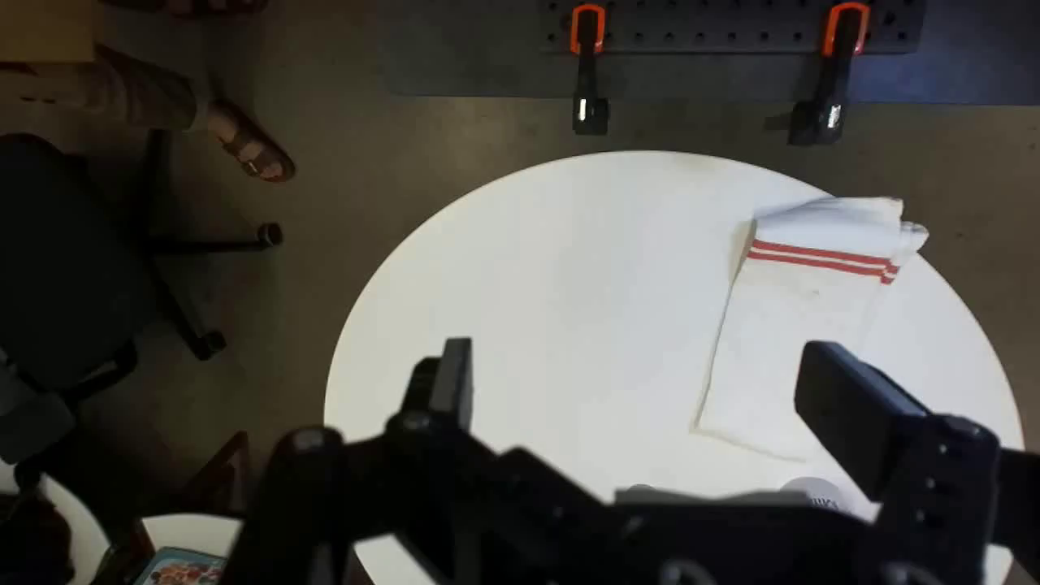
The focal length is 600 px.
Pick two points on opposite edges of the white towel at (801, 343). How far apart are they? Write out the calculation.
Physical span ≈ 32.4 cm
Edge pixels: (764, 452), (851, 198)
Span in the image = √((851 − 764)² + (452 − 198)²) = 268 px
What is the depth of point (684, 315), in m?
0.737
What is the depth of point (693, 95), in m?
0.549
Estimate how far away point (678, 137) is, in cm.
138.5
